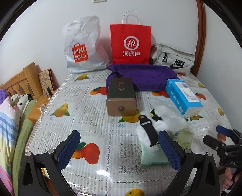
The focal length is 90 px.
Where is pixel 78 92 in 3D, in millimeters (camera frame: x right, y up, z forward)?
(-172, 54, 363)

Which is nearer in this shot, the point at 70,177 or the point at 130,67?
the point at 70,177

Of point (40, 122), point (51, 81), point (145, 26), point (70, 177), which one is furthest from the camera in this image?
point (51, 81)

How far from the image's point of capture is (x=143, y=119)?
212mm

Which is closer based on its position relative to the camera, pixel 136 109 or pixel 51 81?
pixel 136 109

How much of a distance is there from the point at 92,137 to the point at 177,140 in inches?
8.07

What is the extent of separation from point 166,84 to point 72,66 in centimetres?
50.8

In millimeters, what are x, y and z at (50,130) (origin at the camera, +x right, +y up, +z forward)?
(-219, -82, 224)

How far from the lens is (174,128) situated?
0.167 metres

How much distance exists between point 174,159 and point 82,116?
264 mm

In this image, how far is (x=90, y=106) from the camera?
0.992 feet

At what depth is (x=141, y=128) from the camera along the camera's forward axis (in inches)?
7.61

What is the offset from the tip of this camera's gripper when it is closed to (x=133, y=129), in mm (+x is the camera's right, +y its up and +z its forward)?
(37, -32, 108)

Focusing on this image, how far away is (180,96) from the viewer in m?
0.259

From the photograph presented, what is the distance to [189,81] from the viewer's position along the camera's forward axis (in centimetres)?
45.1

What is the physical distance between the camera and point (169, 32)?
1.461 ft

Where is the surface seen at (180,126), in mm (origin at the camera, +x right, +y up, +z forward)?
(136, -50, 171)

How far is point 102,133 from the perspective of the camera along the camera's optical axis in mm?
229

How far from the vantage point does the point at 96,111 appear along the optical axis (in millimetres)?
286

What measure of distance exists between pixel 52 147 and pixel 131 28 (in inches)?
24.00

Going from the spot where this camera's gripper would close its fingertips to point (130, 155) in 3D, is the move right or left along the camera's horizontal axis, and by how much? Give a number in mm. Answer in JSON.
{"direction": "right", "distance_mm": 26}

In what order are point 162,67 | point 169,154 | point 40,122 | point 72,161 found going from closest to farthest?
point 169,154 → point 72,161 → point 40,122 → point 162,67

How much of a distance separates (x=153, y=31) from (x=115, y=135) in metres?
0.677

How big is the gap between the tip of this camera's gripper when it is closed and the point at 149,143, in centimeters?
7.5

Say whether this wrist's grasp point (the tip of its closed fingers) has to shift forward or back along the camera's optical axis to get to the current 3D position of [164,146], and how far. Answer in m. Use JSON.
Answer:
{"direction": "back", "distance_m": 0.043}

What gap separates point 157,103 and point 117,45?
414 mm

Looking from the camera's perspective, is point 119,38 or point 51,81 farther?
point 51,81
